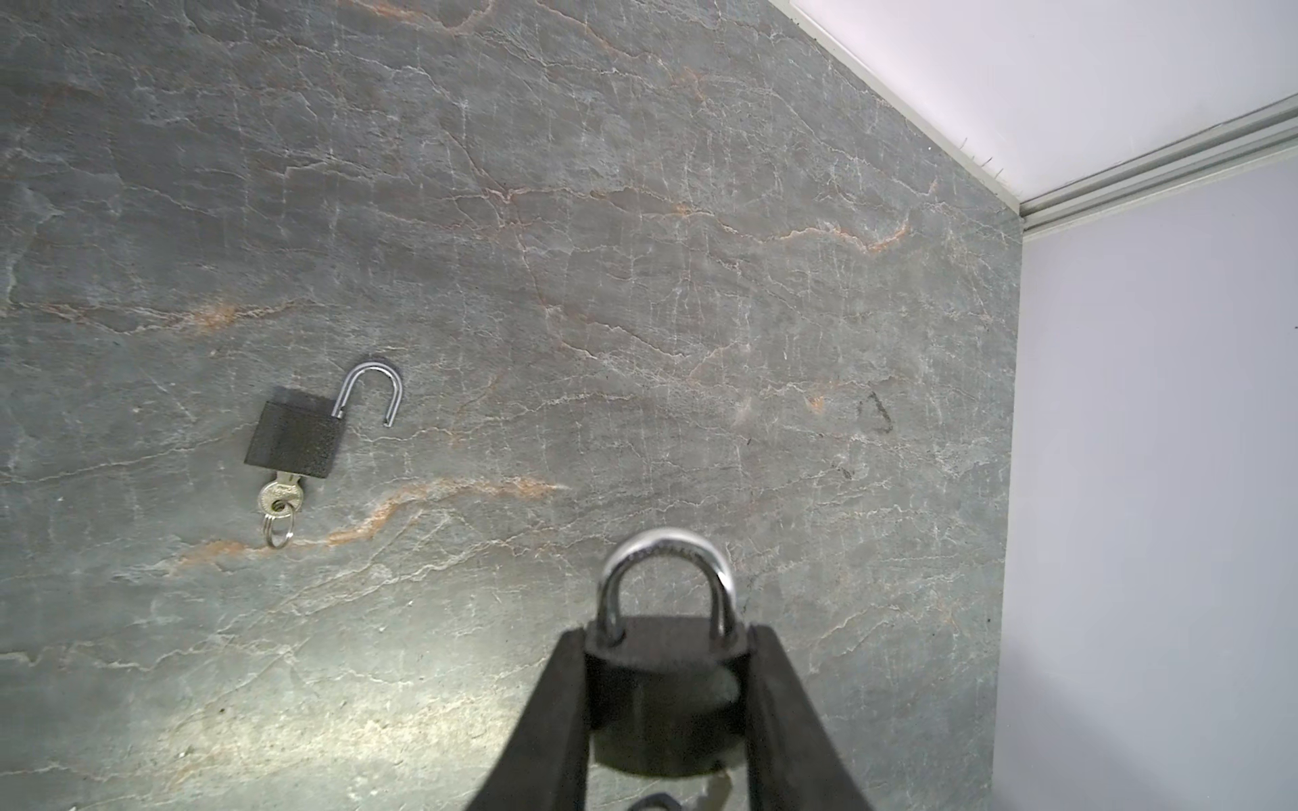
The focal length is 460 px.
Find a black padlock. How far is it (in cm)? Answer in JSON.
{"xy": [669, 666], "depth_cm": 8.3}
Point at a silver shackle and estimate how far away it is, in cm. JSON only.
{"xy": [673, 542], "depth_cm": 8.4}
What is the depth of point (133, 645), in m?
0.192
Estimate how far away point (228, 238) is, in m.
0.215
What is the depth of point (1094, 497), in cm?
47.1
